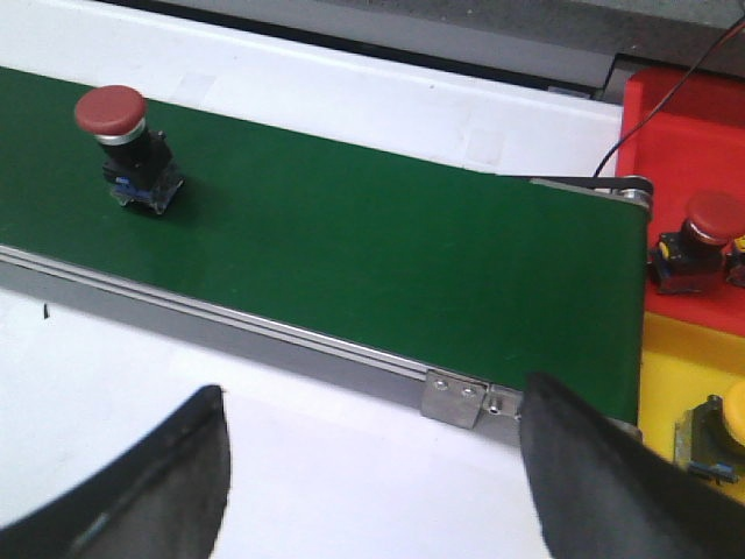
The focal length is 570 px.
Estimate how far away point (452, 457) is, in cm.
35.2
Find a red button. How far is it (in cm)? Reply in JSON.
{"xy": [110, 111], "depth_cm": 31.1}
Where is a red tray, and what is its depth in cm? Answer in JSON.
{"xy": [689, 150], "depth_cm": 48.8}
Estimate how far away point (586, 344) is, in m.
0.316
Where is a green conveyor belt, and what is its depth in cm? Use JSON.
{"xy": [492, 278], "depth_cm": 34.0}
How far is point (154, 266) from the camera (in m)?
0.345
